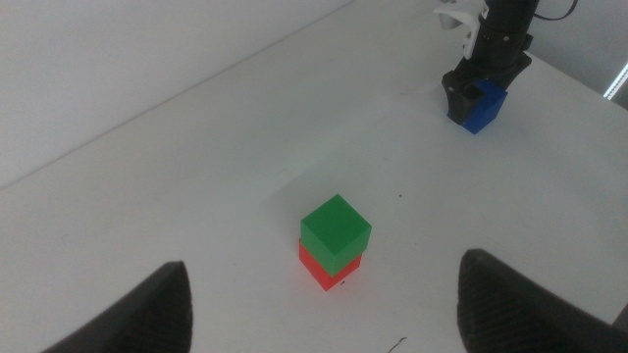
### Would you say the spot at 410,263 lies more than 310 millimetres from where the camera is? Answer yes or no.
Yes.

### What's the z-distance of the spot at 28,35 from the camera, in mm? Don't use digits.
Four hundred seventy-nine millimetres.

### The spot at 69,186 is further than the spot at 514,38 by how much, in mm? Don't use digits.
Eighty-one millimetres.

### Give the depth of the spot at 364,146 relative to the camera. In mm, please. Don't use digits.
Six hundred thirty-four millimetres.

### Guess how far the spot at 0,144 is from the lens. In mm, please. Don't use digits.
Five hundred thirty millimetres.

